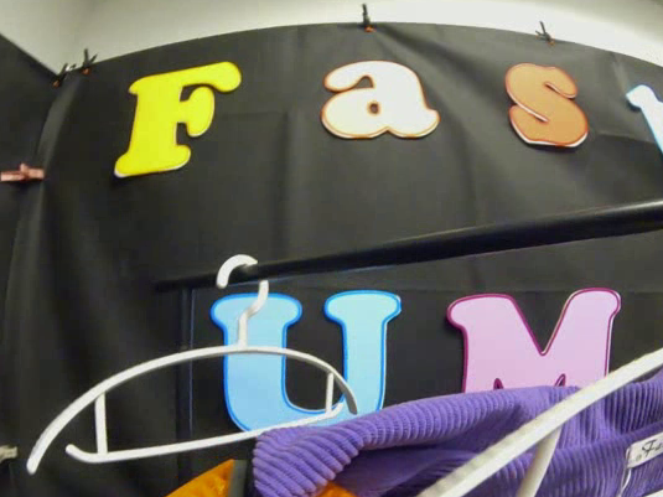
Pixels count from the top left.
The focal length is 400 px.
The black rail near x=518, y=232 to point x=492, y=322, how far in meters?
Answer:
0.477m
I'd like the distance from the camera to the black rail near x=518, y=232. Give it in meters.
Answer:
0.218m
From this vantage point, how far off is point x=492, y=322 in meters?
Answer:
0.637m
Pick the nearer of point x=68, y=36 and point x=119, y=466.
Answer:
Point x=119, y=466
What's the range from the camera to point x=304, y=332 in meters?
Answer:
0.672m
